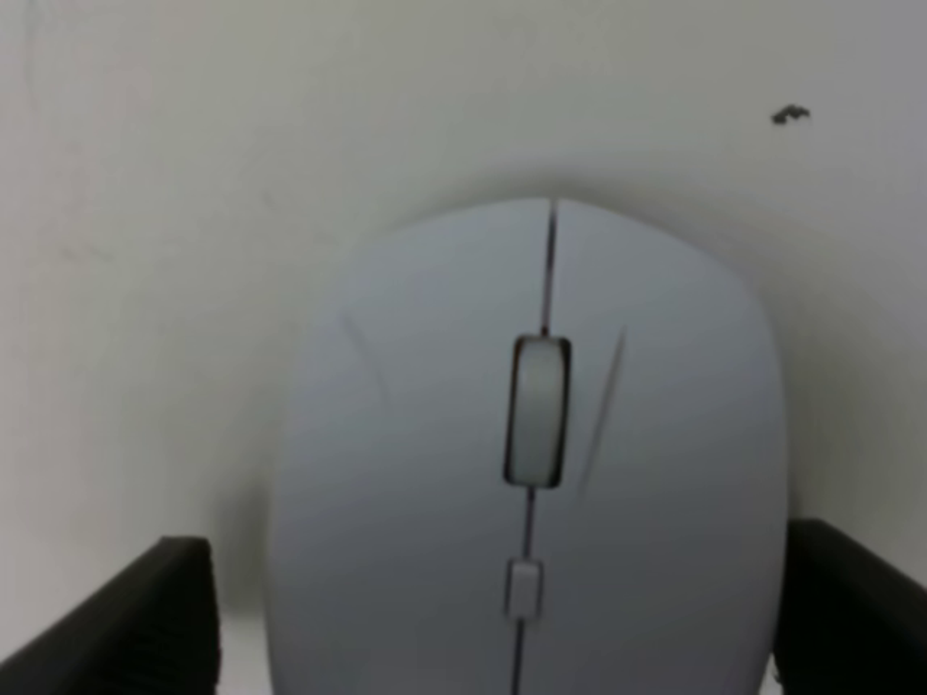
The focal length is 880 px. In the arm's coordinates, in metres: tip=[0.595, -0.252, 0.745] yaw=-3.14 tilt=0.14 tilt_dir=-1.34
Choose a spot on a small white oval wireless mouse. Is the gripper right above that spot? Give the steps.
Small white oval wireless mouse: pixel (529, 464)
Where the gripper would land: (485, 568)
Offset right in the picture: about 0.004 m
Offset up in the picture: about 0.023 m
Picture right, in the arm's axes = (cos(yaw), sin(yaw)) = (cos(-3.14), sin(-3.14)) = (-1.000, -0.002)
Picture up, in the arm's axes = (-sin(yaw), cos(yaw)) = (0.002, -1.000)
Move = offset right * picture right + offset up * picture up = 0.004 * (-1.000, -0.002) + 0.023 * (0.002, -1.000) = (-0.004, -0.023) m
New position = tip + move = (0.595, -0.252) + (-0.004, -0.023) = (0.591, -0.275) m
Distance to move = sqrt((-0.004)^2 + (-0.023)^2) = 0.023 m
Lined up (within 0.02 m)? 0.023 >= 0.02, so no
